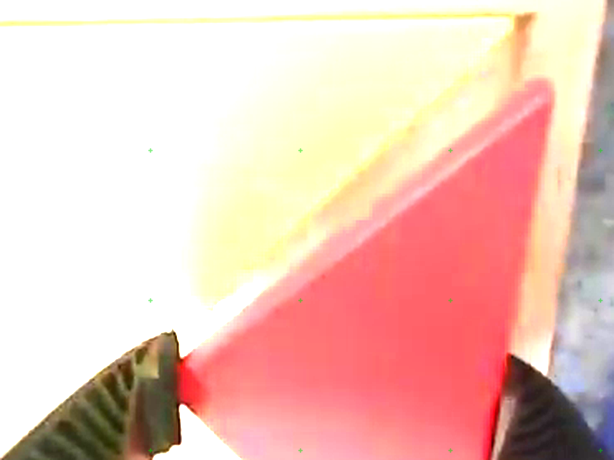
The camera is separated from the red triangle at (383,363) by 11.1 centimetres.
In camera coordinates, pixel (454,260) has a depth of 10.4 centimetres.
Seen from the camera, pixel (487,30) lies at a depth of 10.9 centimetres.
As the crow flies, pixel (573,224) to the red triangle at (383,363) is 4.7 centimetres.
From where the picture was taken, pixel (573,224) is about 13.5 centimetres away.
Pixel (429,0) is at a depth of 10.9 centimetres.
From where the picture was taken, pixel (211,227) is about 12.2 centimetres away.
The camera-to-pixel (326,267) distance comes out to 10.5 centimetres.
